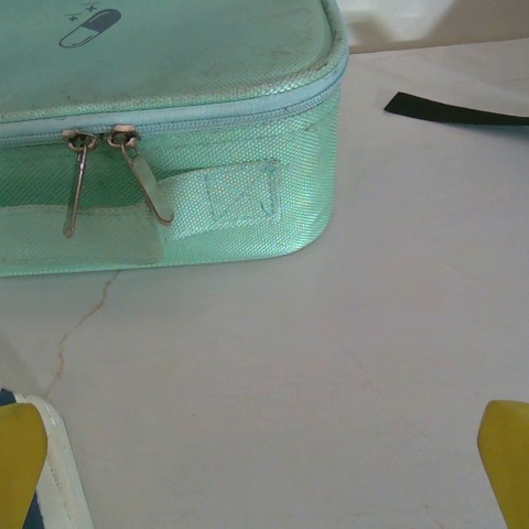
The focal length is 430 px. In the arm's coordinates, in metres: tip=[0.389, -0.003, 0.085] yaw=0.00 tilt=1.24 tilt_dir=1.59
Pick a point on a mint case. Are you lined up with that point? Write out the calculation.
Mint case: pixel (121, 144)
Where the gripper would land if lowered straight down: (279, 513)
Error right in the image ≈ -0.050 m
Error up in the image ≈ 0.102 m
Image right, in the arm's axes = (cos(yaw), sin(yaw)) = (cos(0.00), sin(0.00)) = (1.000, 0.000)
Image up, in the arm's axes = (-sin(yaw), cos(yaw)) = (0.000, 1.000)
Move = error right * image right + error up * image up = -0.050 * (1.000, 0.000) + 0.102 * (0.000, 1.000) = (-0.050, 0.102) m
New position = tip + move = (0.389, -0.003) + (-0.050, 0.102) = (0.339, 0.099) m
Length of the move = sqrt((-0.050)^2 + 0.102^2) = 0.114 m
Lined up (within 0.02 m)? 0.114 >= 0.02, so no
